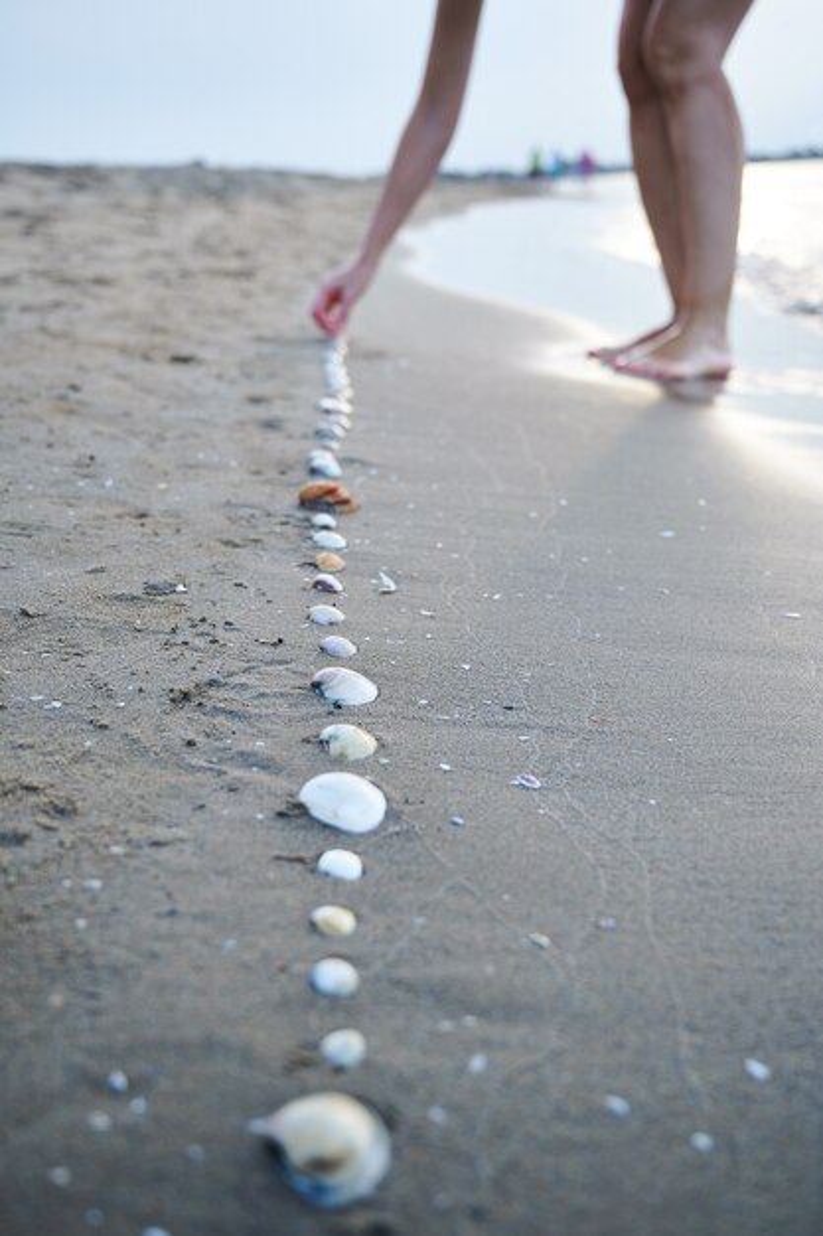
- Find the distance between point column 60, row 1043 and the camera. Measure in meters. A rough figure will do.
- Around 0.87m
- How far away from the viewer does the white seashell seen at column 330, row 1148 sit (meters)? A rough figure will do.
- Around 0.84m
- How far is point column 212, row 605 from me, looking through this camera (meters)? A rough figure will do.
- Around 1.13m
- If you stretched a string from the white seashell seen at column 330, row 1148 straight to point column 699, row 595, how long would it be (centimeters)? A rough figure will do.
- Around 49cm
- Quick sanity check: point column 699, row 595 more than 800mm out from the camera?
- Yes
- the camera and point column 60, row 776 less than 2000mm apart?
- Yes
